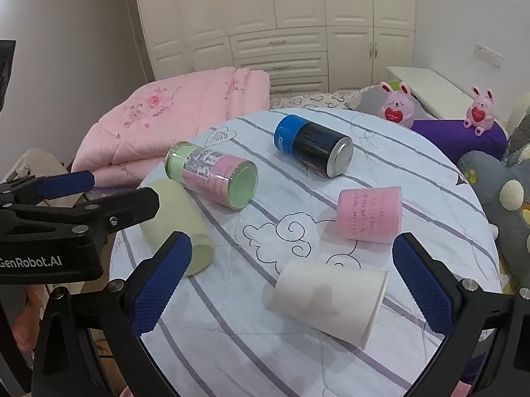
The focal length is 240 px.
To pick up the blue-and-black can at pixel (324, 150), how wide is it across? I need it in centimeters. I'd put it at 6.1 cm.
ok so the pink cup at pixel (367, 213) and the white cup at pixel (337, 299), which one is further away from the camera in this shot The pink cup sits farther back.
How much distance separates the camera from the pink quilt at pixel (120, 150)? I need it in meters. Around 0.802 m.
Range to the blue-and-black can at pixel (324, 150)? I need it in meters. Roughly 0.319 m from the viewpoint.
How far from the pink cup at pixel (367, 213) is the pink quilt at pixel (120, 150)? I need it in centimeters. Around 96.9 cm, point to point.
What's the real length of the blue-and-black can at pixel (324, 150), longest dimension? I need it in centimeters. It's about 12.2 cm long.
